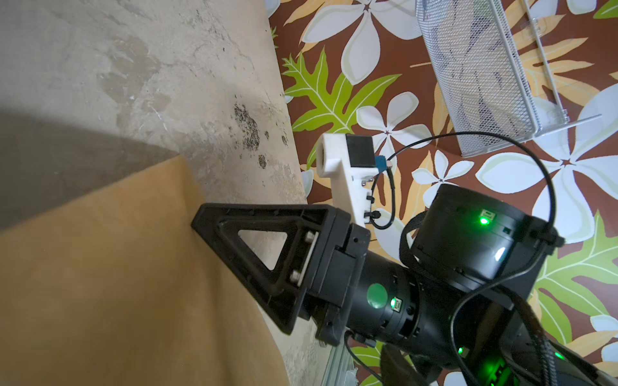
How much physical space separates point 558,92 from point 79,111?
0.550 meters

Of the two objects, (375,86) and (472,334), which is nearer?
(472,334)

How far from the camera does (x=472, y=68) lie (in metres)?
0.358

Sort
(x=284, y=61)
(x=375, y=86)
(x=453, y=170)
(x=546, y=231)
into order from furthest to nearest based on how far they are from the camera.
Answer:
(x=284, y=61) → (x=375, y=86) → (x=453, y=170) → (x=546, y=231)

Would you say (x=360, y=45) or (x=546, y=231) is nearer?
(x=546, y=231)

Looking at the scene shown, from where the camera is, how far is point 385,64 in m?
0.406

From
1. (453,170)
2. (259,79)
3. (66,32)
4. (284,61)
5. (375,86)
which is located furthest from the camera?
(284,61)

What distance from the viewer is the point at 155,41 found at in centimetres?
17.3

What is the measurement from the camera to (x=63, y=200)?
0.348 feet

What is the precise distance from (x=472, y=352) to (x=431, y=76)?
390 mm

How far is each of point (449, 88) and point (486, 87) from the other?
52mm

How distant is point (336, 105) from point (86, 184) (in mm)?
407

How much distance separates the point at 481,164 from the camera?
36.4 cm

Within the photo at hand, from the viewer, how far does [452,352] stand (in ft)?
0.481

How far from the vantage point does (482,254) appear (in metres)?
0.146

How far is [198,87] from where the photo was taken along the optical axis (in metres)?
0.206

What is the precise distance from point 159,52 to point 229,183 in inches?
4.53

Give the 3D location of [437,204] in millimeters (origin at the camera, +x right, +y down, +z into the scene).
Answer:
(99, 10, 166)

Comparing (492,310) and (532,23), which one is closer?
(492,310)

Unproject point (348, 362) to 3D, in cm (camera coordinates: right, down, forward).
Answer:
(8.3, 32.9, 44.3)

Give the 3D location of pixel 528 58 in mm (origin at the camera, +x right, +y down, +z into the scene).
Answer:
(341, -191, 334)

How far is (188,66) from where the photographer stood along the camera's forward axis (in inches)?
7.87

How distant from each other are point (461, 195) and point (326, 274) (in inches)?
4.46
